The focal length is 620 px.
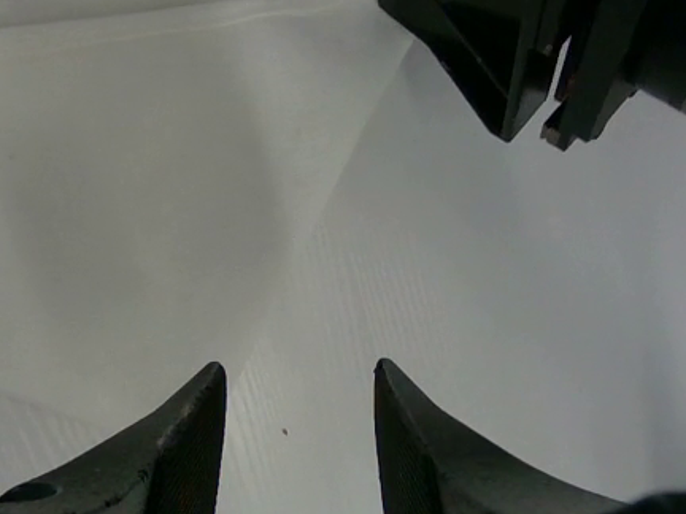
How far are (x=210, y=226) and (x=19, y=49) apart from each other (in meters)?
0.089

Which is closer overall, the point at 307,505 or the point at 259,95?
the point at 259,95

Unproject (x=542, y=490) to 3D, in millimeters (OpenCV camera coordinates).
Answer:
(24, 29, 76)

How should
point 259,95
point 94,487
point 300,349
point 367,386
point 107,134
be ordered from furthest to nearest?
1. point 367,386
2. point 300,349
3. point 259,95
4. point 107,134
5. point 94,487

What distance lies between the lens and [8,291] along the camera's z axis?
206mm

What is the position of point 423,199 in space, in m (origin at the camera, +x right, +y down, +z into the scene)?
(0.038, -0.027, 0.301)

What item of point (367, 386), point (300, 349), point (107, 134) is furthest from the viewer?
point (367, 386)

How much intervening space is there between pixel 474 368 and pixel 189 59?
0.209 meters

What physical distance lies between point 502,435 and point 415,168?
16.2 centimetres

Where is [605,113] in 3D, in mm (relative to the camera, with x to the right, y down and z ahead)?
(79, -43, 196)

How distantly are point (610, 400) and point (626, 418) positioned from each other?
0.081 feet

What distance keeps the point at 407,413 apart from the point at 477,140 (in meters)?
0.230

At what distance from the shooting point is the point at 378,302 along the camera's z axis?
0.293 meters

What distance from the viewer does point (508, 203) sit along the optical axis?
33.2 cm

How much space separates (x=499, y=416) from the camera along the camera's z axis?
34.8 centimetres

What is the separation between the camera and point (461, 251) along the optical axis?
318 mm

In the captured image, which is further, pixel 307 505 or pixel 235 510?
pixel 307 505

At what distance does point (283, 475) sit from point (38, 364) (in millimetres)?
119

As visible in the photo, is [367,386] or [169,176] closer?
[169,176]

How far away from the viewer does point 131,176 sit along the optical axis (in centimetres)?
22.5

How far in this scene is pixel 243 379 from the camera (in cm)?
26.0

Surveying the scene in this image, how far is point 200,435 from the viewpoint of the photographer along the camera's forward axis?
4.18 inches

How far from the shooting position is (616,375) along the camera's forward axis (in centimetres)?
40.3
